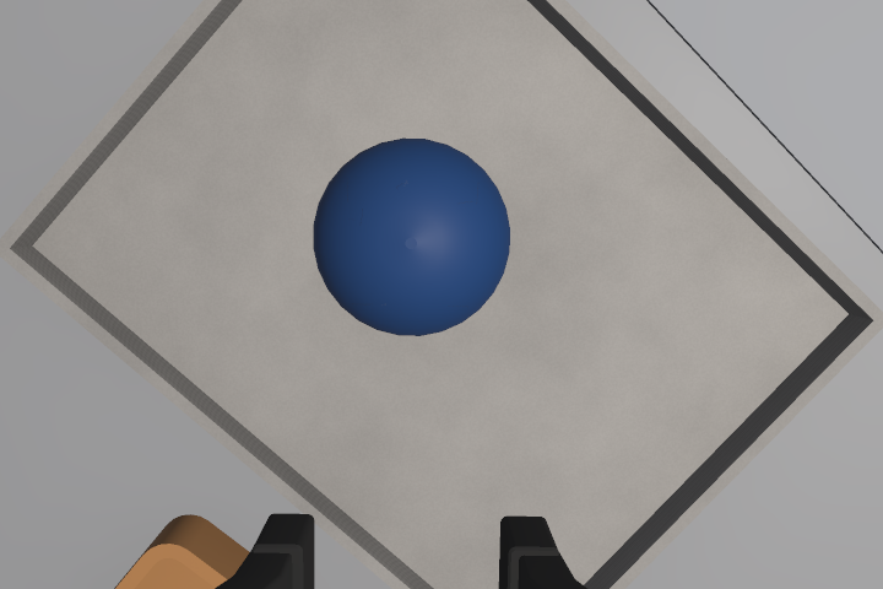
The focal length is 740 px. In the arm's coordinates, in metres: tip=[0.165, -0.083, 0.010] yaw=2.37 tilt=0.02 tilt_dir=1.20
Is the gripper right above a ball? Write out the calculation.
Ball: pixel (411, 237)
Where the gripper would land: (411, 434)
Gap right in the picture ≈ 0.000 m
Gap up in the picture ≈ 0.069 m
Picture right, in the arm's axes = (cos(yaw), sin(yaw)) = (cos(2.37), sin(2.37)) = (-0.717, 0.697)
Picture up, in the arm's axes = (-sin(yaw), cos(yaw)) = (-0.697, -0.717)
Move = gap right × picture right + gap up × picture up = 0.000 × (-0.717, 0.697) + 0.069 × (-0.697, -0.717) = (-0.048, -0.049) m
New position = tip + move = (0.165, -0.083) + (-0.048, -0.049) = (0.117, -0.132) m
Distance to move = √((-0.048)² + (-0.049)²) = 0.069 m
Lined up (within 0.02 m)? 0.069 ≥ 0.02, so no
